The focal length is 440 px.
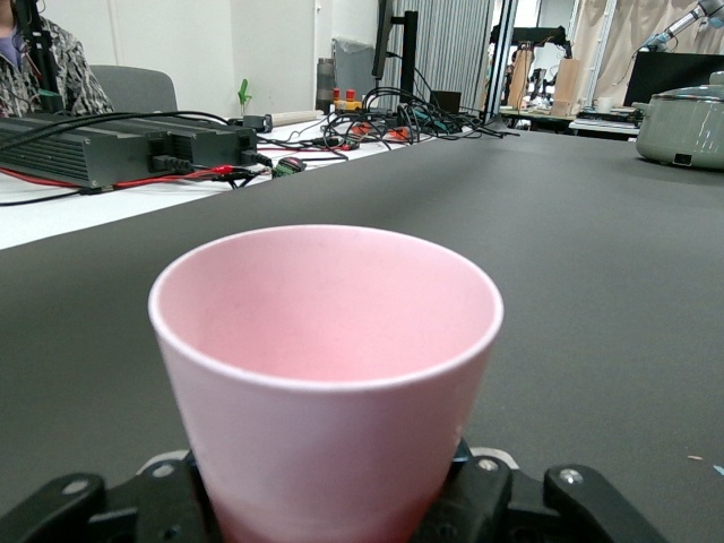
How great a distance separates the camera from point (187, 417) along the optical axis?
8.4cm

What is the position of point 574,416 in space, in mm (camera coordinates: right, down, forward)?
(89, 60, 186)

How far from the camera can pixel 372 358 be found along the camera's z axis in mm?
135

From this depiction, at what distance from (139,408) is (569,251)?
34.8 centimetres

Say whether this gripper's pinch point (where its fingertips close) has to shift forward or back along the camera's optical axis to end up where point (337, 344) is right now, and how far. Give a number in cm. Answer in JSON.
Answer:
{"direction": "back", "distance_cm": 3.0}

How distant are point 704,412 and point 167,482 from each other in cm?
21.7

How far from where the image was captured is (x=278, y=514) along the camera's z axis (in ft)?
0.272

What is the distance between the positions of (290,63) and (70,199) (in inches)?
93.25

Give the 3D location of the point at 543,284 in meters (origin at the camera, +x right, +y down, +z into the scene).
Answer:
(0.127, 0.006, 0.313)

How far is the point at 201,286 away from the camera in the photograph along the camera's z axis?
10.3 centimetres

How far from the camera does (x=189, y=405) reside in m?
0.079

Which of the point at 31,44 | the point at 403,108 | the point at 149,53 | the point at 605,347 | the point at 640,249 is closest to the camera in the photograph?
the point at 605,347

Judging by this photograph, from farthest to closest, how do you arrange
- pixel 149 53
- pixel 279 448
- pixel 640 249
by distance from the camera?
pixel 149 53 → pixel 640 249 → pixel 279 448

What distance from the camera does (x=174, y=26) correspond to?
2.262 metres

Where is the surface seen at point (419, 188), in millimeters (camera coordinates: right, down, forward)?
(70, -115, 578)

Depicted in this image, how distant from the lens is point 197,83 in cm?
245.0

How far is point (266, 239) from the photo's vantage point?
4.68 inches

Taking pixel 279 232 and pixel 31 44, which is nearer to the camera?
pixel 279 232

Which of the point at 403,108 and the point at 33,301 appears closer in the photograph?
the point at 33,301

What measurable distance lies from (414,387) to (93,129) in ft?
1.894

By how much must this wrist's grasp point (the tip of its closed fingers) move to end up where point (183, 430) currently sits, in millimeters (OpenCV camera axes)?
(-58, -4, 0)

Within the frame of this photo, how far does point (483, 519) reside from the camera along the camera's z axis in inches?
3.39

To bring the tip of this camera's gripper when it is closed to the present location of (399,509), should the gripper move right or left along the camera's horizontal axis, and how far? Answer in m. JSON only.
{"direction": "right", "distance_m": 0.017}

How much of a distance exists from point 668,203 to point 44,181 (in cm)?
79.6

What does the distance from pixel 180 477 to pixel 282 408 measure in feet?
0.201

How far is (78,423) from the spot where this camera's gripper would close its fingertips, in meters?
0.099
